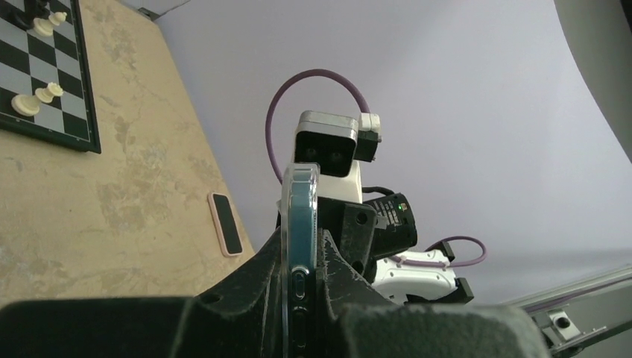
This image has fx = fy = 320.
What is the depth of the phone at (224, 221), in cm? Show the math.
Actual size ≈ 15.3 cm
Endpoints: (217, 193), (234, 255)
Size in the image = √((234 − 217)² + (255 − 193)²) = 64 px
Depth = focal length × actual size / size in the image = 320 × 15.3 / 64 = 76.5 cm
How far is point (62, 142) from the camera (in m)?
0.417
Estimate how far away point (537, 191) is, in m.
0.754
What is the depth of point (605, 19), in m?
0.718
